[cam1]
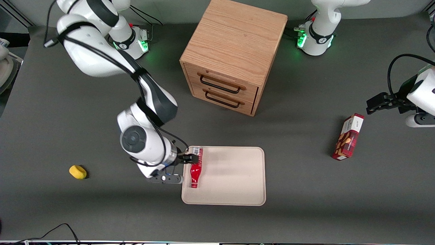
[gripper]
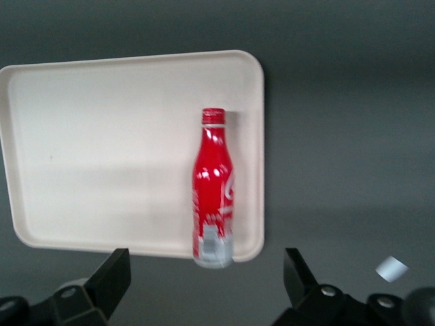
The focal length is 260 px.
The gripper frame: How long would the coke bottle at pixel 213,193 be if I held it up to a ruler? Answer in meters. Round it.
Probably 0.20 metres.
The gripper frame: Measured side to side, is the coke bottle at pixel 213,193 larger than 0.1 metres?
No
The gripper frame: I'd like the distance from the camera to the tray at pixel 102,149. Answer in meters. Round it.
0.37 metres, roughly.
